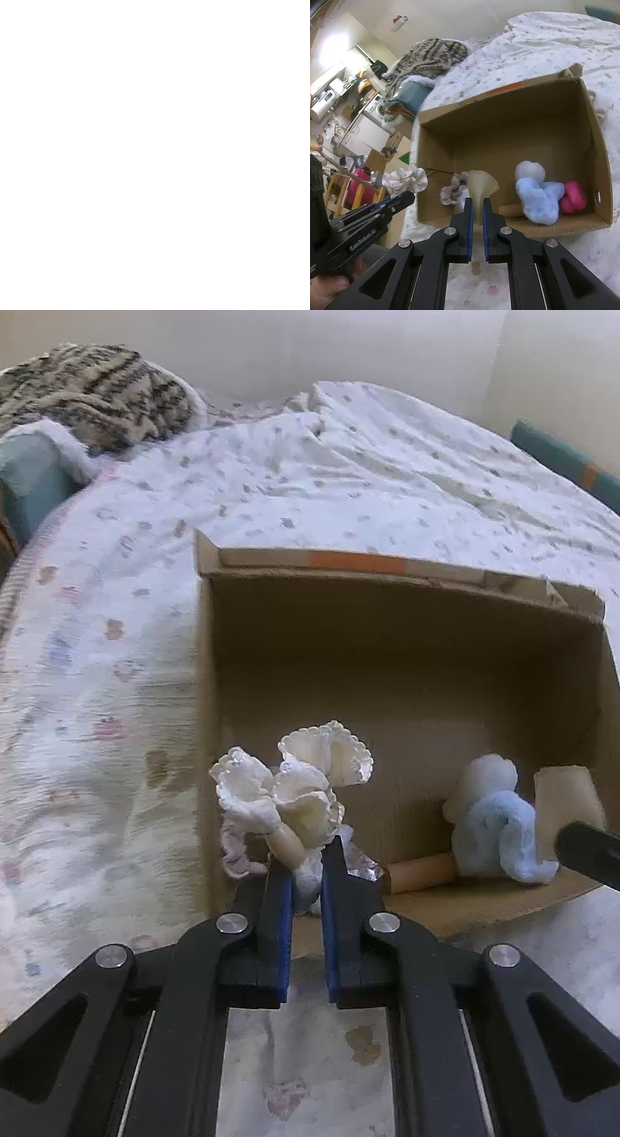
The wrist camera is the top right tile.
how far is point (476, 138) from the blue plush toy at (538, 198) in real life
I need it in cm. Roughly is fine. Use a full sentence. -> The actual distance between the blue plush toy at (538, 198) and point (476, 138) is close to 19 cm.
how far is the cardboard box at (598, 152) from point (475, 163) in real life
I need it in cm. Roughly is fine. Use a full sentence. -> The actual distance between point (475, 163) and the cardboard box at (598, 152) is close to 23 cm.
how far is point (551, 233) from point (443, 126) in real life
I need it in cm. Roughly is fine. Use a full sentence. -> The actual distance between point (443, 126) and point (551, 233) is close to 25 cm.
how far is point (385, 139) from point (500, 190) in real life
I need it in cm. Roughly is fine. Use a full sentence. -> The actual distance between point (500, 190) and point (385, 139) is close to 288 cm.
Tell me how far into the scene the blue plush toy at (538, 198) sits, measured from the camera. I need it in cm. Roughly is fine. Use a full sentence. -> From the viewpoint of this photo, the blue plush toy at (538, 198) is 16 cm away.
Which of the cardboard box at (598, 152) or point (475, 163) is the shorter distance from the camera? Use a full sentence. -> Between the cardboard box at (598, 152) and point (475, 163), the one closer to the camera is the cardboard box at (598, 152).
